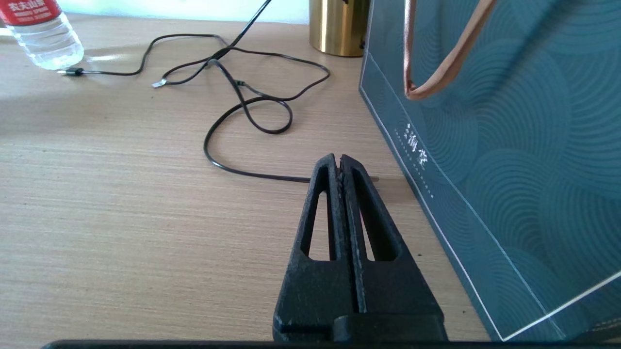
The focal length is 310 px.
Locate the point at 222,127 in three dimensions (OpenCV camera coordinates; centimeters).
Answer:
(-9.5, -5.1, 33.0)

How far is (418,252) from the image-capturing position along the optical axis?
0.763 ft

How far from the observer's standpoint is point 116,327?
0.629 ft

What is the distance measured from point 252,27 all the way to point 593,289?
0.507 m

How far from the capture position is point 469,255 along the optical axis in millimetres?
199

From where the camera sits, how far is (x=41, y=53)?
0.397m

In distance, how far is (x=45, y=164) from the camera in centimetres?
29.5

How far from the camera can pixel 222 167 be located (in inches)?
11.28

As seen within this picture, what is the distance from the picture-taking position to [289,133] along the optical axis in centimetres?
32.6

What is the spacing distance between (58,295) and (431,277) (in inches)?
9.96

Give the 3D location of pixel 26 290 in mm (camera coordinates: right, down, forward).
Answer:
(-193, 78, 209)

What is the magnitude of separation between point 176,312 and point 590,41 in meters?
0.249

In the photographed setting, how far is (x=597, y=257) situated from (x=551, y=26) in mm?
96

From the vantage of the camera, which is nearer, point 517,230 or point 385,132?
point 517,230

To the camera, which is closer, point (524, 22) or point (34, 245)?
point (524, 22)

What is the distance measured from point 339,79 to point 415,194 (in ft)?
0.638

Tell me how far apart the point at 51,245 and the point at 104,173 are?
76mm

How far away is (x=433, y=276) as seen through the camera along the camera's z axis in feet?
0.720

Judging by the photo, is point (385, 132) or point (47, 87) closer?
point (385, 132)

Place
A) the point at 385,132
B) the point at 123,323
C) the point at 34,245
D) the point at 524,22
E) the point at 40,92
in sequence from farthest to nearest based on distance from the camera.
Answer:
the point at 40,92 → the point at 385,132 → the point at 34,245 → the point at 123,323 → the point at 524,22

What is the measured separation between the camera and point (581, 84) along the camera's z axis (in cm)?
12.1

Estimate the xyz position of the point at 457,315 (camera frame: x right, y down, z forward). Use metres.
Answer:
(0.094, 0.090, 0.200)

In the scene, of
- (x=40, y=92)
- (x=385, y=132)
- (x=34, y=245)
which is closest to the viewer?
(x=34, y=245)
